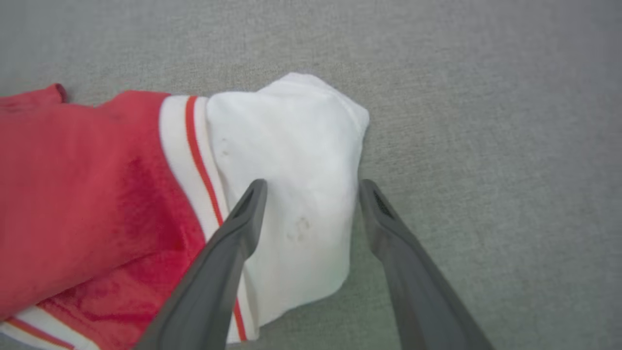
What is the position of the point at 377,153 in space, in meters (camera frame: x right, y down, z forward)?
(0.039, -0.011, 0.135)

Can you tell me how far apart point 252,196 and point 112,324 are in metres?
0.104

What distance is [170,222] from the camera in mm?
115

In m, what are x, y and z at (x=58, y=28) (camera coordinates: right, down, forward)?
(-0.223, -0.128, 0.195)

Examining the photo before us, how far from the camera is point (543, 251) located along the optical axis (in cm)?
11.5

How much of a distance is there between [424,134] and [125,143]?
153mm

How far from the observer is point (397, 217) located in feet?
0.280

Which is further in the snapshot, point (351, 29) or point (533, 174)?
point (351, 29)

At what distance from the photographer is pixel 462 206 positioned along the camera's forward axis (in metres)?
0.124

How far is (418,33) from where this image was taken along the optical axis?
15.5 centimetres

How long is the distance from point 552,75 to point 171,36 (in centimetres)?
25.8

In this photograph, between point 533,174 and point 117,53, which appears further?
point 117,53

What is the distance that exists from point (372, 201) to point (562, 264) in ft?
0.368

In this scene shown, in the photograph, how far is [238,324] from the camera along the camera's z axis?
0.108 m

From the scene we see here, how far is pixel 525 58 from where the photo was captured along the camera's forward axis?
144mm

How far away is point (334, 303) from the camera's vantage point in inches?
4.64

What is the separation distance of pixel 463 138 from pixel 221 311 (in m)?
0.144

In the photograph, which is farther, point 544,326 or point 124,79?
point 124,79

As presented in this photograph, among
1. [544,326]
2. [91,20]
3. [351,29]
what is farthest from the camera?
[91,20]

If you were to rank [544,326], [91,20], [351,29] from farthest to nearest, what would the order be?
[91,20] → [351,29] → [544,326]

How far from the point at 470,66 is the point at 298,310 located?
0.175 meters

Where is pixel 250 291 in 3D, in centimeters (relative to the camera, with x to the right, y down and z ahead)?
(-2.8, 5.6, 11.0)

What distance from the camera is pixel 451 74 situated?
145mm
